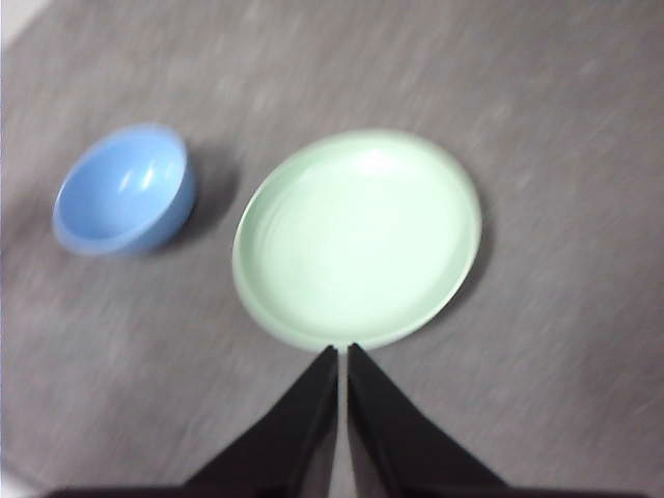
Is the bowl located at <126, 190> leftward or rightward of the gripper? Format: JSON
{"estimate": "left"}
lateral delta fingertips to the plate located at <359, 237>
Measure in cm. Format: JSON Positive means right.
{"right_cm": 1.6}
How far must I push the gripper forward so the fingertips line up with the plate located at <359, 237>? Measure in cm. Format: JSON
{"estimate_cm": 26.9}
